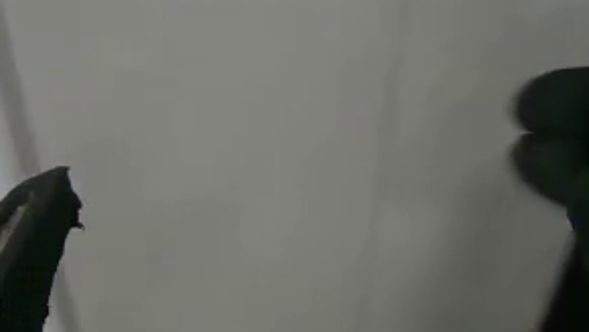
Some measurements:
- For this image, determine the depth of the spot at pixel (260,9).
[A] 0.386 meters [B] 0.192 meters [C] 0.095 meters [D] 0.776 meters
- A
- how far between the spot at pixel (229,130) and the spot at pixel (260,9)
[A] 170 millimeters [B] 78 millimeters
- B
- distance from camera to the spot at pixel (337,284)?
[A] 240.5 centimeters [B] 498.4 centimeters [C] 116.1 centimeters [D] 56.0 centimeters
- D
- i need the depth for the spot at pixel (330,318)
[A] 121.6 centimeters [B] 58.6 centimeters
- B
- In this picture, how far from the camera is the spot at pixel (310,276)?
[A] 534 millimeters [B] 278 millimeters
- A
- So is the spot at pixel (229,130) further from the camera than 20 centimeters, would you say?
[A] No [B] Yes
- B
